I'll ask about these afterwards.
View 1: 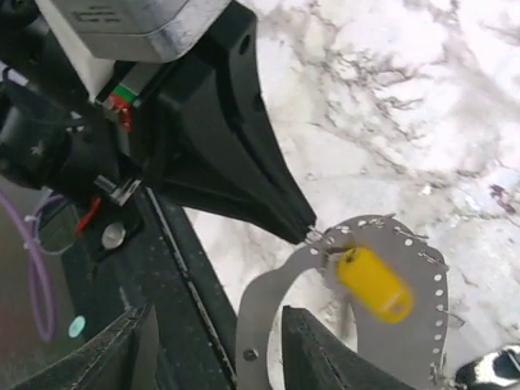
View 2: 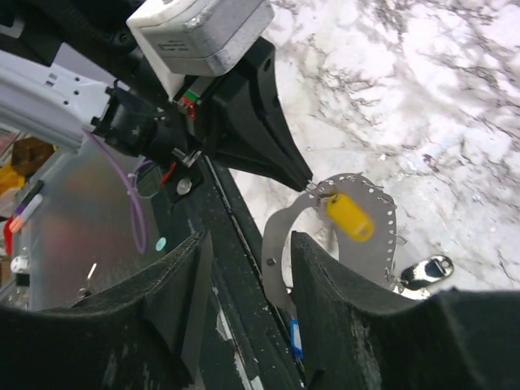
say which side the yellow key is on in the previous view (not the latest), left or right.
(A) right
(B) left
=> (A) right
